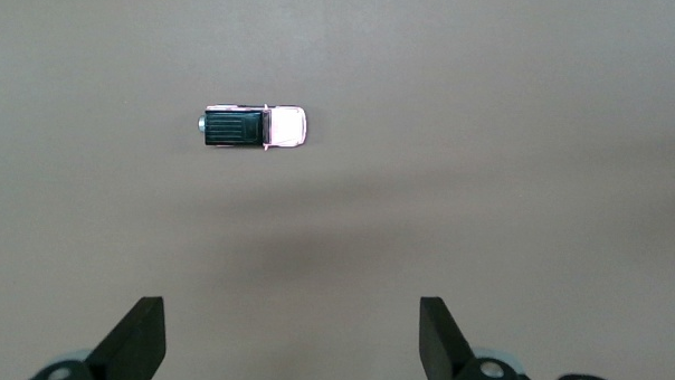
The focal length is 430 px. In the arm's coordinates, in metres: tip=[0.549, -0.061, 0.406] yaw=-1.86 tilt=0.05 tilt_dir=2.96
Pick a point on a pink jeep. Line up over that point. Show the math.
Pink jeep: at (255, 126)
Spot straight below the gripper: (311, 143)
Error right in the image ≈ -0.068 m
Error up in the image ≈ 0.028 m
Image right, in the arm's axes = (cos(yaw), sin(yaw)) = (cos(-1.86), sin(-1.86)) = (-0.285, -0.958)
Image up, in the arm's axes = (-sin(yaw), cos(yaw)) = (0.958, -0.285)
Move = error right · image right + error up · image up = -0.068 · (-0.285, -0.958) + 0.028 · (0.958, -0.285) = (0.046, 0.057) m
Target = tip + move = (0.549, -0.061) + (0.046, 0.057) = (0.595, -0.004) m
Distance to move = √(0.046² + 0.057²) = 0.073 m
Lined up before moving (within 0.02 m)? 0.073 ≥ 0.02, so no
